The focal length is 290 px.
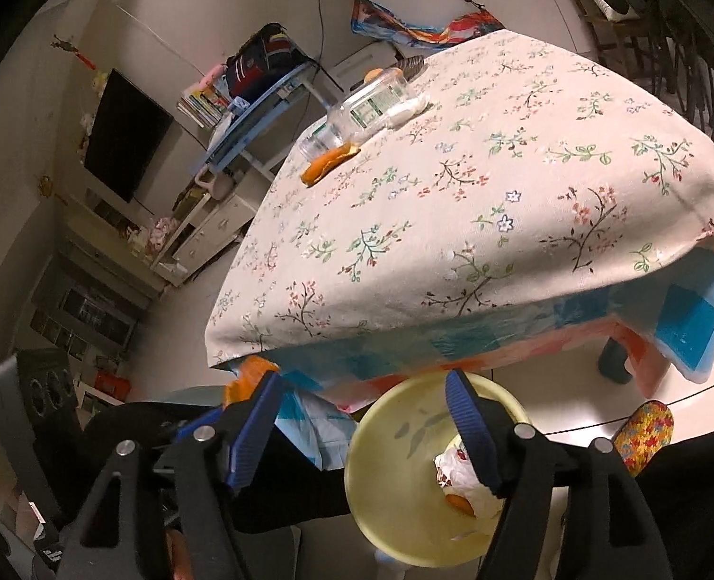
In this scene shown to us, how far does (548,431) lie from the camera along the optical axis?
36.3 cm

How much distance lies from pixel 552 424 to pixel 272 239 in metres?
0.506

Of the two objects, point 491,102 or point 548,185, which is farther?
point 491,102

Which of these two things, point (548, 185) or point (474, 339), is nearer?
point (548, 185)

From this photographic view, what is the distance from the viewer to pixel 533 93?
0.173m

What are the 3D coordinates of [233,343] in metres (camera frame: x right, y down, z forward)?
(-0.136, 0.057, 0.294)

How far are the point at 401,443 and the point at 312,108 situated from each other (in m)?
1.603

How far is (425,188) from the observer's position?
0.191m

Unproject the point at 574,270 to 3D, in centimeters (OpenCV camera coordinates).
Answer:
(12.3, -1.3, 13.2)

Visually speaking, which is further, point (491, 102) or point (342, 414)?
point (342, 414)

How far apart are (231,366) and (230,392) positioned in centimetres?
18.9

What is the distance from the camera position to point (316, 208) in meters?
0.289

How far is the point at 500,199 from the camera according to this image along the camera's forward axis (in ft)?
0.458

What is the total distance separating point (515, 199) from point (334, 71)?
52.17 inches

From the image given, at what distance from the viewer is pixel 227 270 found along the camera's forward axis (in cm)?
181.8

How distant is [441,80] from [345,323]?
0.347 m

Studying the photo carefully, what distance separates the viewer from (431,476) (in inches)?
16.30

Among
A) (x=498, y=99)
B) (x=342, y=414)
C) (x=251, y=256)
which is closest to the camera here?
(x=498, y=99)

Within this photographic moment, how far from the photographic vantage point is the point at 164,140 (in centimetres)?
160.2

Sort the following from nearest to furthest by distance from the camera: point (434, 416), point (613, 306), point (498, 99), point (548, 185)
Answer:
1. point (548, 185)
2. point (613, 306)
3. point (498, 99)
4. point (434, 416)

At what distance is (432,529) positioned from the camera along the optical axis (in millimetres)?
281

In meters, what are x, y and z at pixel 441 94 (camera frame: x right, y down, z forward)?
(0.099, -0.234, 0.280)

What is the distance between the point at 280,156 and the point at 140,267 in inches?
112.83
